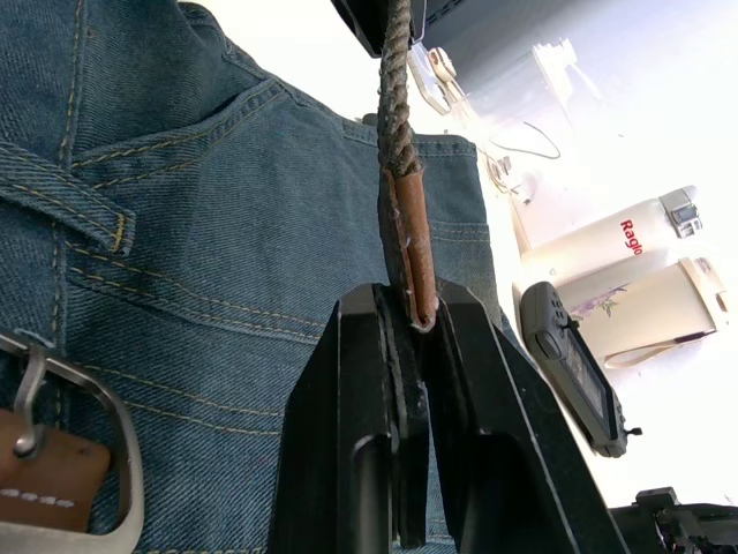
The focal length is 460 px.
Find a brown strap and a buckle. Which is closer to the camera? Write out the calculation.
Brown strap: pixel (404, 219), depth ≈ 7.0 cm
Buckle: pixel (132, 481), depth ≈ 10.0 cm
Comparison: 7.0 < 10.0
Closer: brown strap
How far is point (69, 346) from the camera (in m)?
0.108
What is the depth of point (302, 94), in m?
0.256
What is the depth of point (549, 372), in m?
0.470
